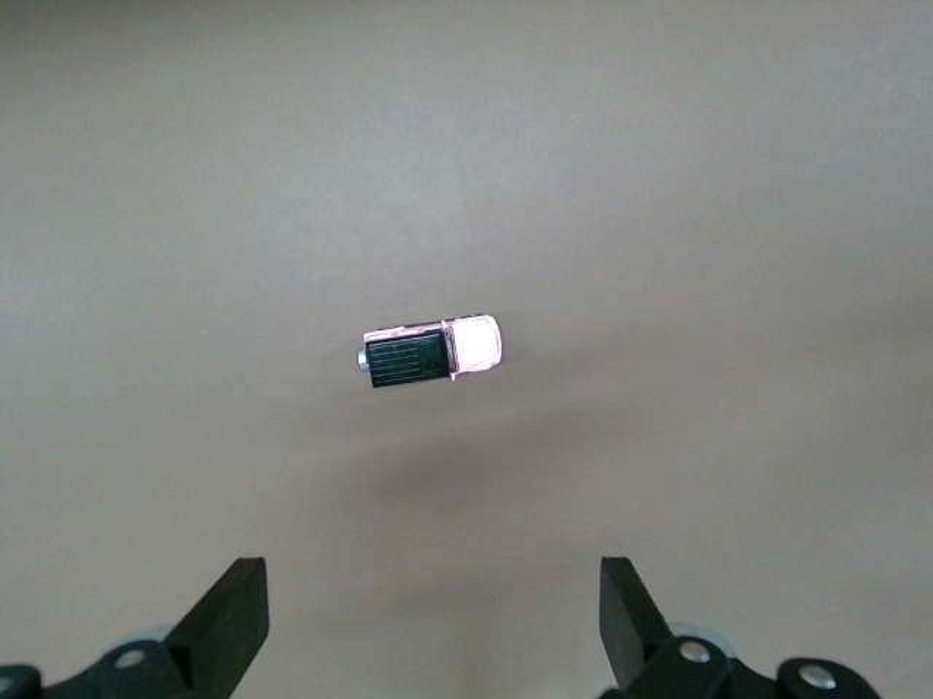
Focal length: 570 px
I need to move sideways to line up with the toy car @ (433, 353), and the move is 2.3 centimeters left.
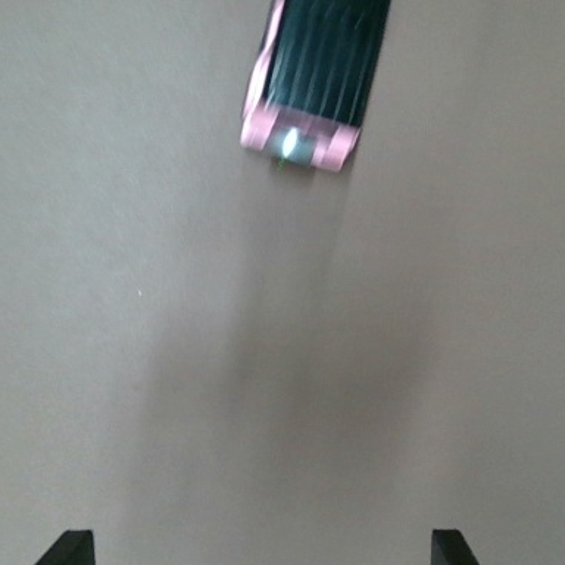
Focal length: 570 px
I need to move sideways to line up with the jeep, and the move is 2.0 centimeters right.
